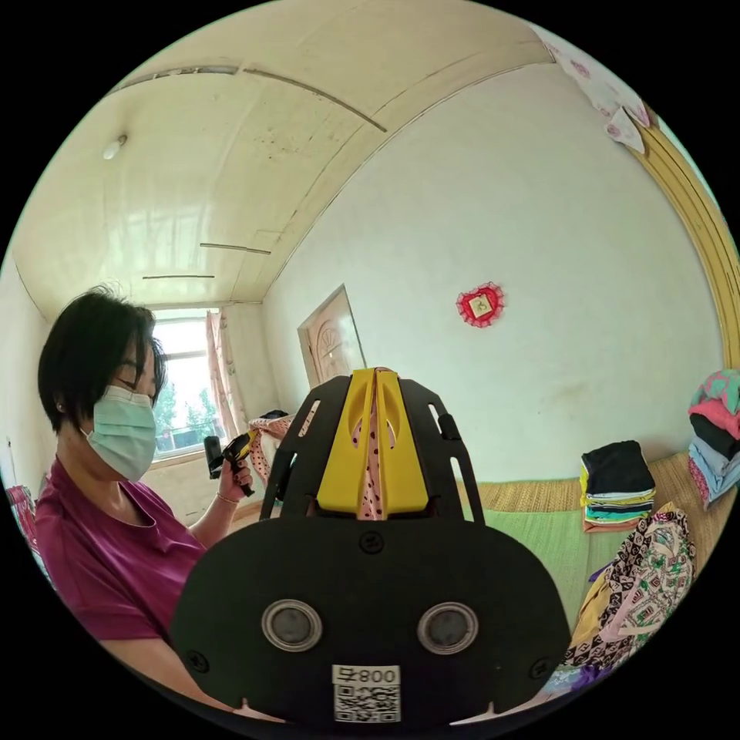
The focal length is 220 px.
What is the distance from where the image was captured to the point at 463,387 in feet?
4.575

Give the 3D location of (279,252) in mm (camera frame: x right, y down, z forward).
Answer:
(-1248, -1722, 2566)

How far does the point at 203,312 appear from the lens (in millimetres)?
3048

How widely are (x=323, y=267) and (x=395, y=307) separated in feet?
3.846

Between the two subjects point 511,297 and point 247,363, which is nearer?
point 511,297

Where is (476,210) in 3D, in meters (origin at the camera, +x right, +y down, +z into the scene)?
(0.740, -1.135, 1.112)

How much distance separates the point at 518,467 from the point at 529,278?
3.887 feet

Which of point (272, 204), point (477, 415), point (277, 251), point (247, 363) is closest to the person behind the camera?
point (477, 415)

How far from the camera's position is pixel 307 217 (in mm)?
2138

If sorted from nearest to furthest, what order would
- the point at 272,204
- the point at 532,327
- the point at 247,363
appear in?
the point at 532,327
the point at 272,204
the point at 247,363

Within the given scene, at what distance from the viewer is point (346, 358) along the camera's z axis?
2.275 m

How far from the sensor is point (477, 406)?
1.331m

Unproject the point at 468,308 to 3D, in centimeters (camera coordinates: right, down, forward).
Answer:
(66.6, -45.3, 131.7)

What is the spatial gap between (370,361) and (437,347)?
68.7 centimetres

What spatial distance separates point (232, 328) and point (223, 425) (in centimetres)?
162.7

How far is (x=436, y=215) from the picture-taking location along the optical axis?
1.312m

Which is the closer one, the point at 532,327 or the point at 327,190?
the point at 532,327

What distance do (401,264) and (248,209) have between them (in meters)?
1.755

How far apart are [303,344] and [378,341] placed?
1.386 meters

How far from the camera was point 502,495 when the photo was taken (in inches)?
42.23

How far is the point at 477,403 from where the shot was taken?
1330mm

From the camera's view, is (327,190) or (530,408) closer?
(530,408)

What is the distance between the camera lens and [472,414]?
1.361 meters
